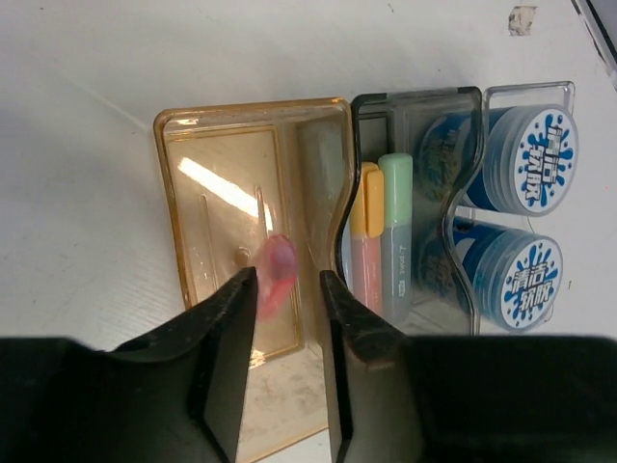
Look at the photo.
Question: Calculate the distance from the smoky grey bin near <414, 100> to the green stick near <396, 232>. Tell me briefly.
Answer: Estimated: 9cm.

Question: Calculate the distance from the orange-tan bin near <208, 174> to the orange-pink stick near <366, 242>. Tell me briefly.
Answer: Estimated: 10cm.

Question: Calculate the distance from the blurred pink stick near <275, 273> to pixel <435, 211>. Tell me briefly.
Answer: Estimated: 11cm.

